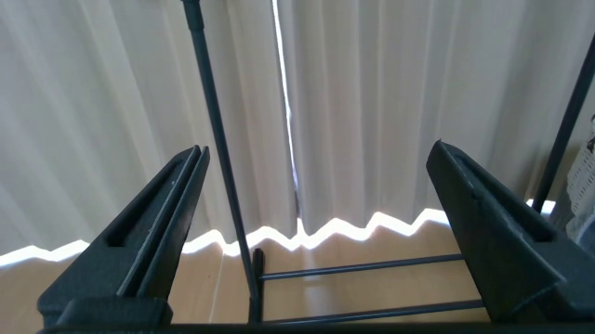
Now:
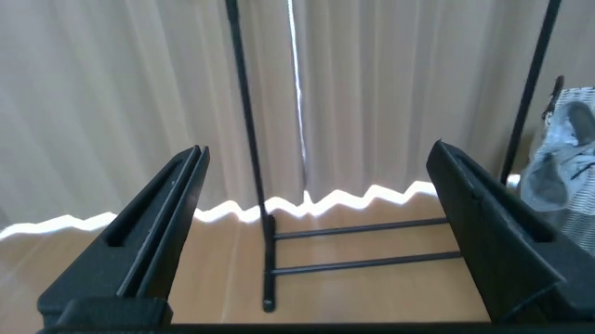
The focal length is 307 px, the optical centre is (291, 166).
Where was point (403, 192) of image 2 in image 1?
[411, 222]
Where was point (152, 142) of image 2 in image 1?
[120, 166]
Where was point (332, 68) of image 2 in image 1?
[327, 80]
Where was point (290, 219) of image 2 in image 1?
[281, 253]
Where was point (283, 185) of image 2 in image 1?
[272, 212]
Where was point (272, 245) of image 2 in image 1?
[259, 286]
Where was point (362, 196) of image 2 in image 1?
[364, 226]
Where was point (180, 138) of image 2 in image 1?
[152, 162]
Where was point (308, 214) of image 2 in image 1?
[301, 248]
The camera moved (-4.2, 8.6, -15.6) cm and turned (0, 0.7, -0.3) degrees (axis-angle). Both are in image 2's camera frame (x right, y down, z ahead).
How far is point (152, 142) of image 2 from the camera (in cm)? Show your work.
In image 1: (120, 166)
Lens distortion: small
With the camera's turn undone = (120, 166) rotated by (0, -0.7, 0.3) degrees = (115, 165)
Shift in x = 115 - 152 = -37 px
Pixels from centre = 115 - 291 = -176 px
Depth = (focal length * move right - pixels from centre * move ahead) / shift = (307 * (-4.2) - (-176) * (-15.6)) / (-37) = (-1289.4 - 2745.6) / (-37) = -4035 / (-37) = 109.1 cm
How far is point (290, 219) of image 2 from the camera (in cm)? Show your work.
In image 1: (281, 253)
Lens distortion: small
With the camera's turn undone = (281, 253) rotated by (0, -0.7, 0.3) degrees = (277, 253)
Shift in y = 253 - 219 = 34 px
Pixels from centre = 253 - 166 = 87 px
Depth = (focal length * move down - pixels from centre * move ahead) / shift = (307 * 8.6 - 87 * (-15.6)) / 34 = (2640.2 - (-1357.2)) / 34 = 3997.4 / 34 = 117.6 cm
